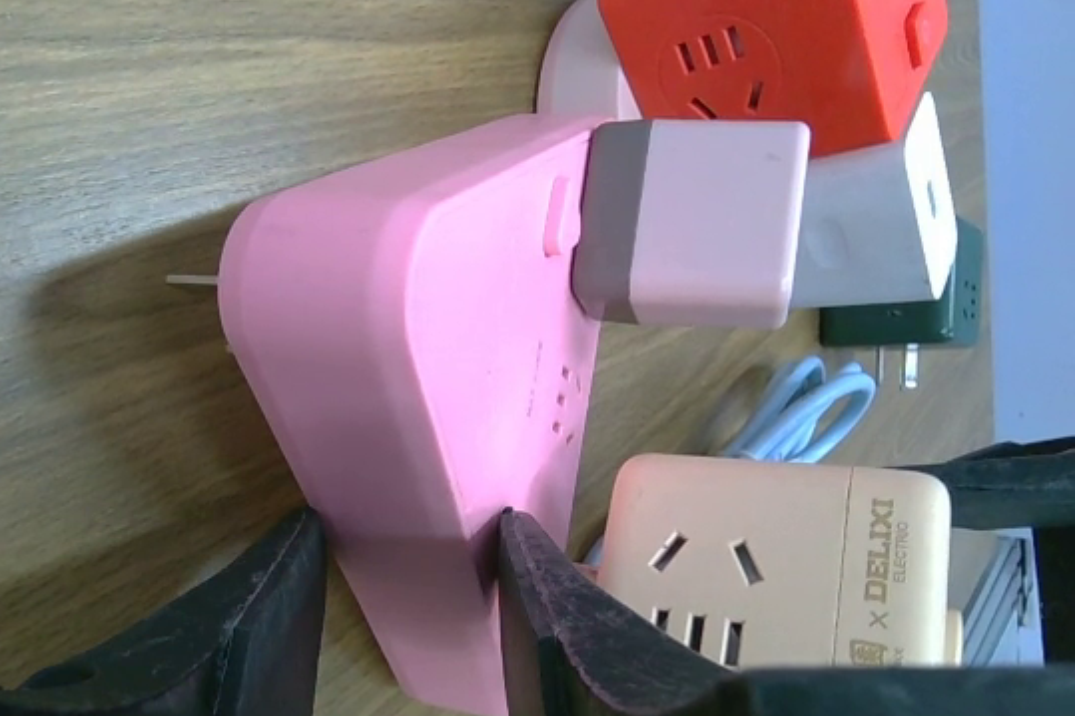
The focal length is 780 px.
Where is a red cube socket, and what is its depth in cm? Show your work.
Location: (824, 38)
Edges: (617, 52), (936, 52)
Size in pixels = 936 − 617 = 319 px
Actual size ≈ 7.8 cm
Distance from the camera = focal length × actual size / size in pixels = 780 × 7.8 / 319 = 19.1 cm
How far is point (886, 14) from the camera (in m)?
0.18
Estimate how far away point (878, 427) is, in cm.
44.3
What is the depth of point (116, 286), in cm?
14.7
